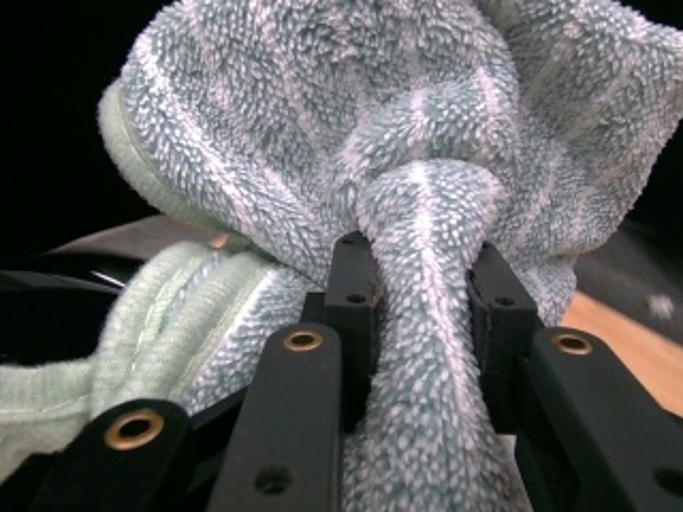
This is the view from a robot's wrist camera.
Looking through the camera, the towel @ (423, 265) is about 8.5 centimetres away.
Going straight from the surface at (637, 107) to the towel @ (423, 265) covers 5.5 centimetres.
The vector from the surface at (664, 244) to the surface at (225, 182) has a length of 181.5 centimetres.
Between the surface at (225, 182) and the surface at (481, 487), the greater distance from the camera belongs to the surface at (225, 182).
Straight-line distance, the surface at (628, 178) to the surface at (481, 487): 7.3 centimetres.
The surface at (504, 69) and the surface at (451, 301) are 4.7 centimetres apart.
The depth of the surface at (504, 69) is 8.8 centimetres.
